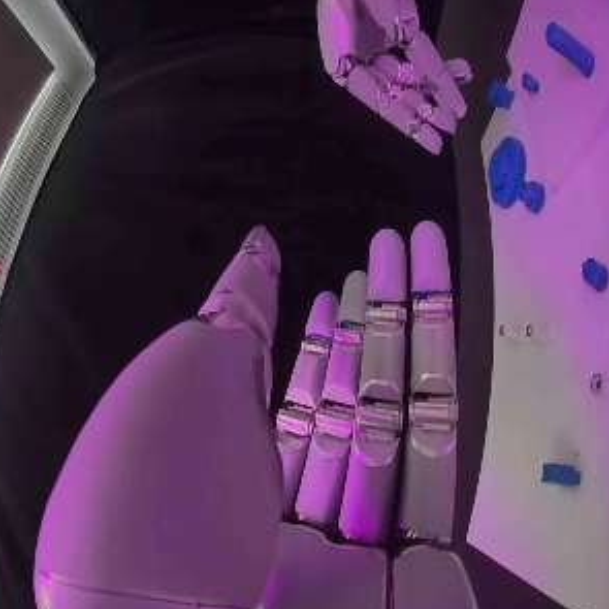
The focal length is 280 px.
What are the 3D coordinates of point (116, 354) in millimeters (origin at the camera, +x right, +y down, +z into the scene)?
(-480, 92, 611)

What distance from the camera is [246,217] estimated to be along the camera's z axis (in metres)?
0.675

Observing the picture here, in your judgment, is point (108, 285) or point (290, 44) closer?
point (108, 285)

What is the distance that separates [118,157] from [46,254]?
1.264ft

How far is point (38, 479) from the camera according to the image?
505 mm

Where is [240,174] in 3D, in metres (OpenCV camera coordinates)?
(-0.156, -0.276, 0.704)

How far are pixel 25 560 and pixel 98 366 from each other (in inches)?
24.19

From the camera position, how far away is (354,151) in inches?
27.80

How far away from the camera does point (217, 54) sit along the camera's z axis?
0.843 meters

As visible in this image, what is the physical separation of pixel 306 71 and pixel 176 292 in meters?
0.664

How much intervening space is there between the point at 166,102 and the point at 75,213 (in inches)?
17.41

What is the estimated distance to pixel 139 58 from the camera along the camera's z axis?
91.9cm

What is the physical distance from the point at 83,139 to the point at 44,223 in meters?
0.319

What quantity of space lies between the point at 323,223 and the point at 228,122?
1.259 feet

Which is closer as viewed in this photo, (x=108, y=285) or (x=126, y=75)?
(x=108, y=285)

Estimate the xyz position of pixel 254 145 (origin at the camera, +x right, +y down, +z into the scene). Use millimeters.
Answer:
(-120, -348, 723)

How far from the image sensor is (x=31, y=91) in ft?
2.417

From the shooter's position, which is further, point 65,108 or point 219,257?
point 65,108

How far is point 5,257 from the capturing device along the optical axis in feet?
2.269

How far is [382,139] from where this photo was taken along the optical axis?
0.715 meters

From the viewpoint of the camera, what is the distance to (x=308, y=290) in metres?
0.628
